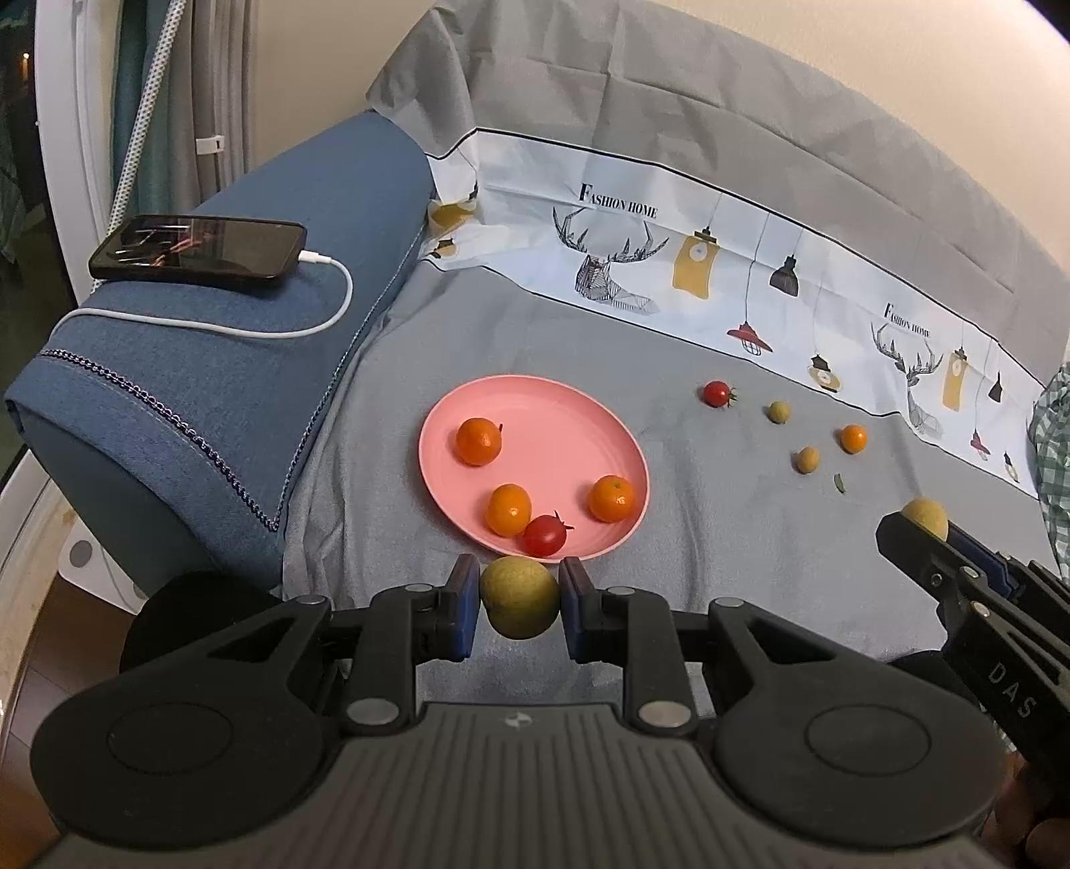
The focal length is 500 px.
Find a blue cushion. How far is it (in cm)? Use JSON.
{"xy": [213, 420], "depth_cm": 24.0}
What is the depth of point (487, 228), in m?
0.709
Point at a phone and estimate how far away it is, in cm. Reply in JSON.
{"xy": [180, 249], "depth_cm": 26.7}
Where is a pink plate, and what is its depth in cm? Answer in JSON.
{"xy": [562, 442], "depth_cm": 46.2}
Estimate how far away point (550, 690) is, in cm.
31.6
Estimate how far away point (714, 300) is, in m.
0.714
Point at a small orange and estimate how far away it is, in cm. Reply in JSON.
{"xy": [477, 436], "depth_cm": 40.5}
